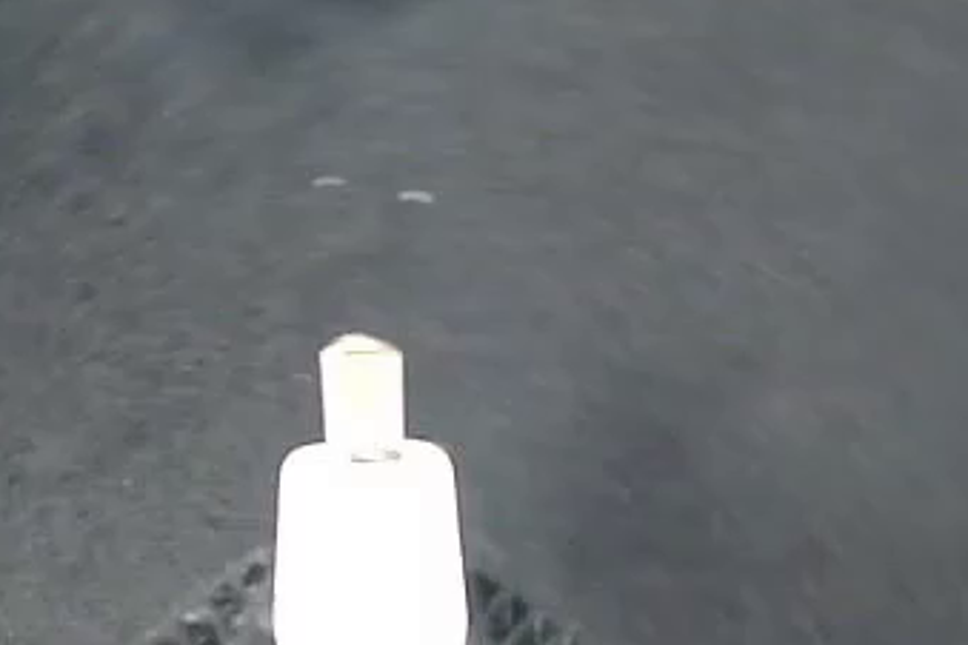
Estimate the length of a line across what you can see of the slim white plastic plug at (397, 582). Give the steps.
True size ≈ 1.7 cm
Opposite edges: (275, 582), (464, 582)
Size in the image = 464 − 275 = 189 px
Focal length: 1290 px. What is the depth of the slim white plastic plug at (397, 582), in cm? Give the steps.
Distance = focal length × true size / size in the image = 1290 × 1.7 / 189 = 11.6 cm
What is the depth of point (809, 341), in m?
0.17
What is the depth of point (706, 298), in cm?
16.7
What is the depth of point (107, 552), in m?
0.17
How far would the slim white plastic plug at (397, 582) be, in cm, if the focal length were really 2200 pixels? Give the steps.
Distance = focal length × true size / size in the image = 2200 × 1.7 / 189 = 19.8 cm
